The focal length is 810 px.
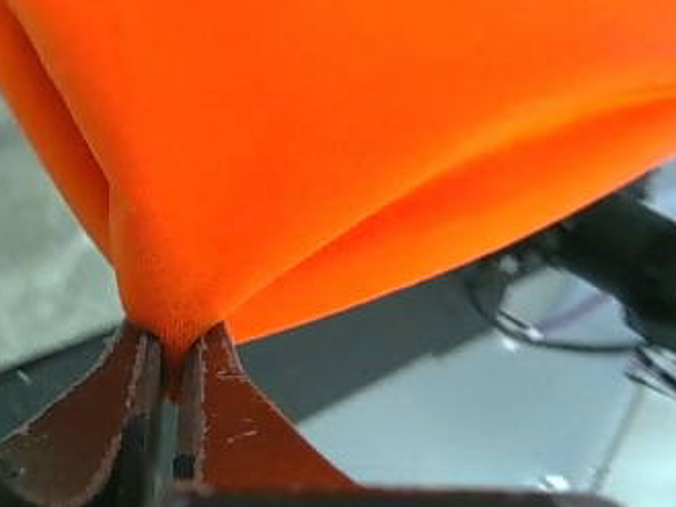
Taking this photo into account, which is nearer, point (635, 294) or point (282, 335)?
point (282, 335)

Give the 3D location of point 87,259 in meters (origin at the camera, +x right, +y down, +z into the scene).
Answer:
(-0.101, 0.003, 0.315)

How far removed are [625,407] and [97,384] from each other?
94.6cm

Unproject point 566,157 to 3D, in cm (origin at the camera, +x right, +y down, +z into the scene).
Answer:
(5.9, -2.5, 22.0)

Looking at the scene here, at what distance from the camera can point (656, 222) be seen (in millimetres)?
542

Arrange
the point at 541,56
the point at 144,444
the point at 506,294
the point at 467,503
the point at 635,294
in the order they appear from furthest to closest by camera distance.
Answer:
1. the point at 506,294
2. the point at 635,294
3. the point at 541,56
4. the point at 144,444
5. the point at 467,503

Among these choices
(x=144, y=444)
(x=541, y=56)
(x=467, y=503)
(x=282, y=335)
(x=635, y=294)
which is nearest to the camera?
(x=467, y=503)

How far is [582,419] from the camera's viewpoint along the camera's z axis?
88.0cm

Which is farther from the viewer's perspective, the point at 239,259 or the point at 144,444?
the point at 239,259

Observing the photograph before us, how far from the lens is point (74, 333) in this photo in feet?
1.082

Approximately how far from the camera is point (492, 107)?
0.652 feet

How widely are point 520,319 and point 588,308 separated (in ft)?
0.358

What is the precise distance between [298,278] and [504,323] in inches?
18.19

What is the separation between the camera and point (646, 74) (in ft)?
0.754

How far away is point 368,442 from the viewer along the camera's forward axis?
56.5cm

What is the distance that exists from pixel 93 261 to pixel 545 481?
27.76 inches

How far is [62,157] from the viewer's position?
0.169 meters

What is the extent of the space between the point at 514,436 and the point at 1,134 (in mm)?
609

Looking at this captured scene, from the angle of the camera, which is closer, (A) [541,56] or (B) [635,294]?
(A) [541,56]

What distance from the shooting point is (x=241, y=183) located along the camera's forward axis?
15.4 cm

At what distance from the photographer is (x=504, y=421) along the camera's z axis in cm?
72.6

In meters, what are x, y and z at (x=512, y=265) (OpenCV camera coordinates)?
(0.111, 0.008, 0.547)

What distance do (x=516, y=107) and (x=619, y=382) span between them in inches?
29.78
